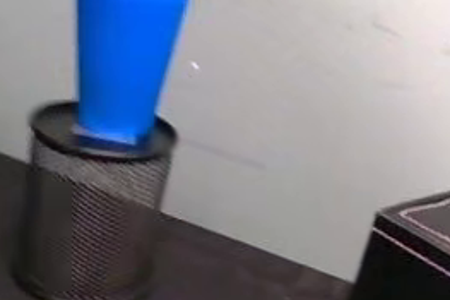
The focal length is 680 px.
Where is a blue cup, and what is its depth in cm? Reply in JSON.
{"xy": [127, 14], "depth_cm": 34.5}
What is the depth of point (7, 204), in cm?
47.3
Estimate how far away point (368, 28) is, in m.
0.664
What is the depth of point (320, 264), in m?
0.766
